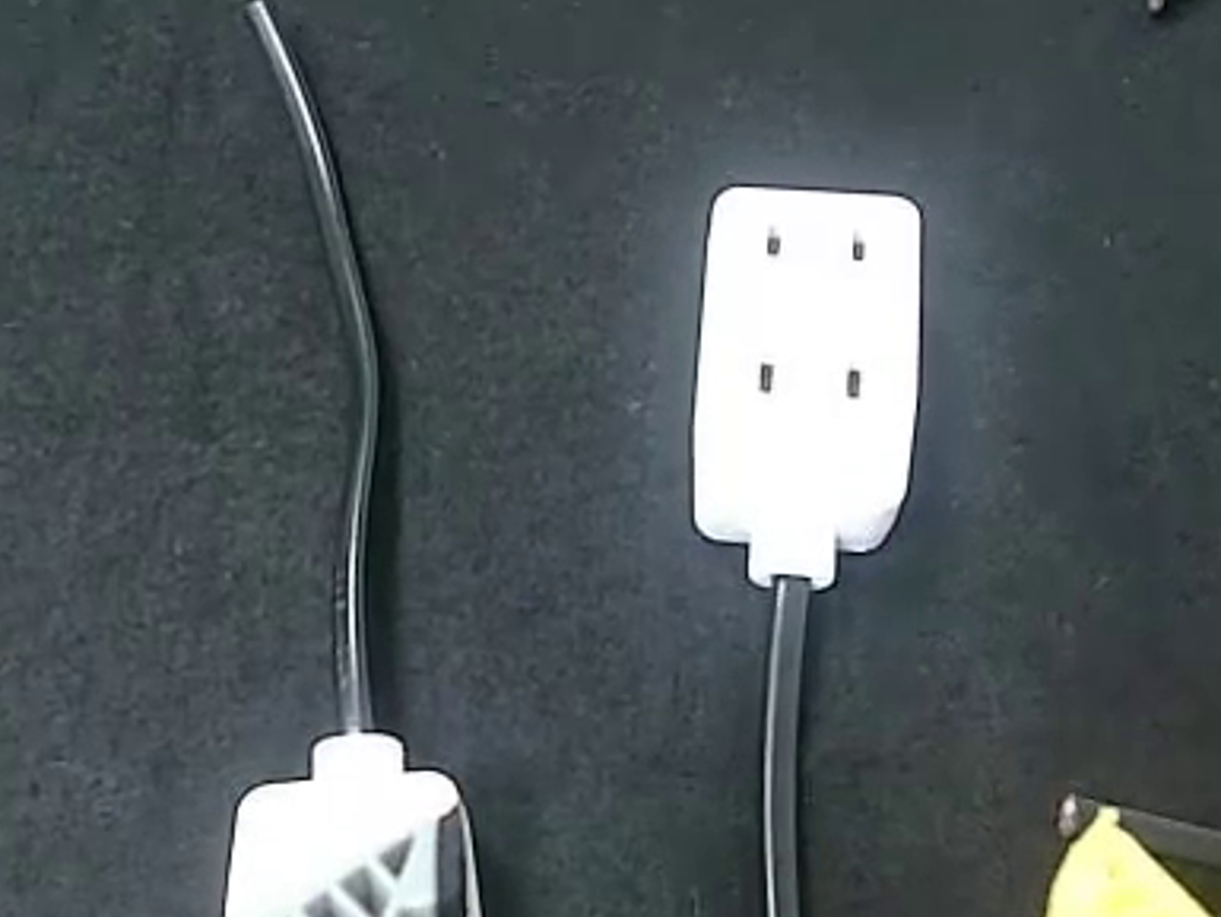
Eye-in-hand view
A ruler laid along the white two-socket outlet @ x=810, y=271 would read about 0.05 m.
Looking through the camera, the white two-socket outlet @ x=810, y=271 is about 0.20 m away.
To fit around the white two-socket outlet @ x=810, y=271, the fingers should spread 0.03 m.
